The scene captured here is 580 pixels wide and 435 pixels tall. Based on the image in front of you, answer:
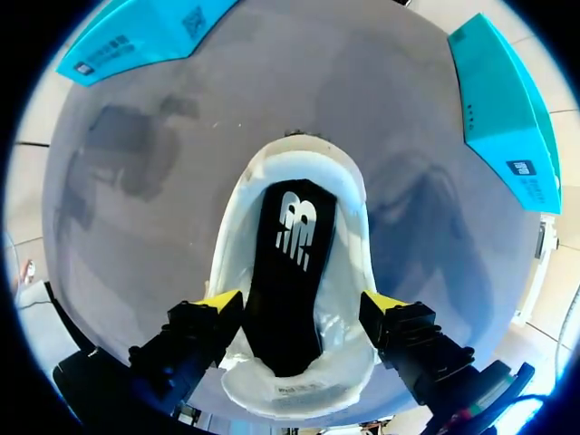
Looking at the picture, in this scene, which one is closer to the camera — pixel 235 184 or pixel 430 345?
pixel 430 345

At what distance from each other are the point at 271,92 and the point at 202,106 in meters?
0.078

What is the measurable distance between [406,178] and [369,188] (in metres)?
0.051

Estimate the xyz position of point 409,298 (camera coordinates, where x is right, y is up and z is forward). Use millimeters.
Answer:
(141, -100, 211)

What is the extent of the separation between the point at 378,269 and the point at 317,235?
103 millimetres

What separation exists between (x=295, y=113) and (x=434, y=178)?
0.181m

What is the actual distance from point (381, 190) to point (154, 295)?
0.307 m

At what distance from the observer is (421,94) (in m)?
0.178

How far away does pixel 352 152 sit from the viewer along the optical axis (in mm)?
181

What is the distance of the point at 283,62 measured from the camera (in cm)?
16.1

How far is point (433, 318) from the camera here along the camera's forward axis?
0.208 ft

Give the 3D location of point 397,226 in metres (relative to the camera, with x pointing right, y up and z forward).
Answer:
(0.106, -0.003, 0.196)

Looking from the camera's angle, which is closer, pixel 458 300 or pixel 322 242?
pixel 322 242

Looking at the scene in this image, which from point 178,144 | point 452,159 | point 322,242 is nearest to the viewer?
point 322,242

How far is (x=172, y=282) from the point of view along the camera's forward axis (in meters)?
0.181

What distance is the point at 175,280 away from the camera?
181mm

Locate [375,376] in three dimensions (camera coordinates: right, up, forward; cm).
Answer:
(12.4, -26.1, 22.9)

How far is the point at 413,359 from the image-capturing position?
0.155ft

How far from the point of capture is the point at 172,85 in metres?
0.150

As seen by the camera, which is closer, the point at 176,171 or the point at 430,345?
the point at 430,345

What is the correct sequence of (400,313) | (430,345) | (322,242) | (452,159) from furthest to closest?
(452,159) → (322,242) → (400,313) → (430,345)

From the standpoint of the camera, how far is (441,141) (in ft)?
0.617

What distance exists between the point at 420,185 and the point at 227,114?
0.229 metres
